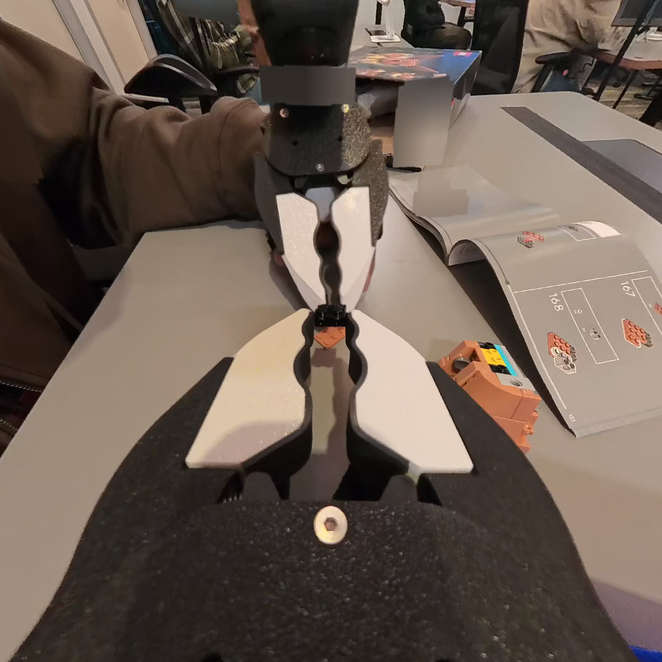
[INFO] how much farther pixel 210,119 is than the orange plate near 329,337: 5 centimetres
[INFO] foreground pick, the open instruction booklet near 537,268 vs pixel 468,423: Pixel 468,423
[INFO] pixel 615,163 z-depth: 39 centimetres
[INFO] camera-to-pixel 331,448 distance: 17 centimetres
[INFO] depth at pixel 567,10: 142 centimetres
